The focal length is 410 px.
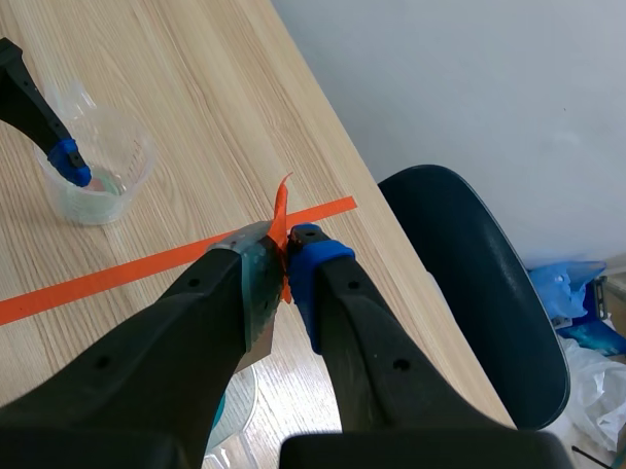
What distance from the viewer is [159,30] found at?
54.8 centimetres

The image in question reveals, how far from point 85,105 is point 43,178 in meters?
0.092

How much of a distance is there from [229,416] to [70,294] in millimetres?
186

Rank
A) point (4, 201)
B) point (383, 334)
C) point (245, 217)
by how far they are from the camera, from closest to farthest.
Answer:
point (383, 334)
point (4, 201)
point (245, 217)

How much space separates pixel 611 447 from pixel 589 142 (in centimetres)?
146.2

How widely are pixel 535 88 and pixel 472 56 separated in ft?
0.644

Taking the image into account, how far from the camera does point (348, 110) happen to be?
1110 millimetres

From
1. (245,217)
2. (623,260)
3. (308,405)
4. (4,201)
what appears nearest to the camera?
(4,201)

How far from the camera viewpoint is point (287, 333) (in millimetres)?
460

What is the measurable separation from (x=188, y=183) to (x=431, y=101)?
2.575 ft

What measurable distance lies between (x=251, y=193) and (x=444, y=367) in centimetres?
35.3

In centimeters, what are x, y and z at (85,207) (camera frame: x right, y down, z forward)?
(-20.1, -2.4, 36.0)

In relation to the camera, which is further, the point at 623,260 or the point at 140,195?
the point at 623,260

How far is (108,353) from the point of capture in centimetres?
6.5

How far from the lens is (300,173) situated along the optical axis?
56.9 cm

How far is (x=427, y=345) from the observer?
1.826ft

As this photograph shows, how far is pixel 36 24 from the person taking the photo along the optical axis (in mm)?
466

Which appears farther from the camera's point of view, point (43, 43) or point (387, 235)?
point (387, 235)

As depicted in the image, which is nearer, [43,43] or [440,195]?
[43,43]

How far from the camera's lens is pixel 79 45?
1.580 ft

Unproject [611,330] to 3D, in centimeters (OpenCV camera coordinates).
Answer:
(132.1, 42.7, 172.7)

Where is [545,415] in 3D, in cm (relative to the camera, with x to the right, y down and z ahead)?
(33.9, 26.4, 57.4)

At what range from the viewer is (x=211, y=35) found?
1.938ft
